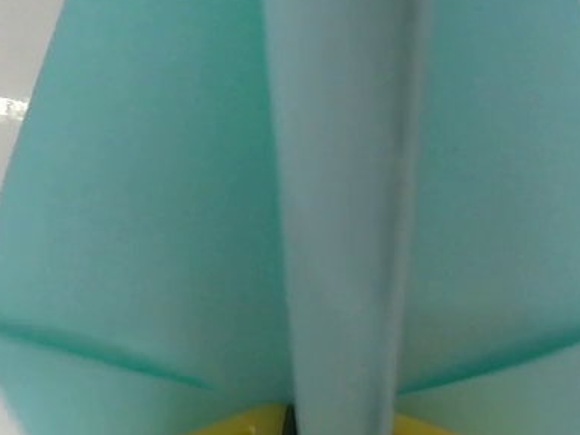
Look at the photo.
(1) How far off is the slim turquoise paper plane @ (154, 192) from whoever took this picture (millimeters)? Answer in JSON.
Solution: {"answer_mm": 87}
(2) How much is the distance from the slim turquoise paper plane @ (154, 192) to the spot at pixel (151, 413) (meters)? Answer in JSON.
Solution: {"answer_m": 0.035}
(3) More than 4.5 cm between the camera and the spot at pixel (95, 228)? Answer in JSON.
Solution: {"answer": true}
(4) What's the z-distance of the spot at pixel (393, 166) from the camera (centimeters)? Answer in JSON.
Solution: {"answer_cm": 8.4}
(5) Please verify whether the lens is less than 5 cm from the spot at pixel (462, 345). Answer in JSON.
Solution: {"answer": false}
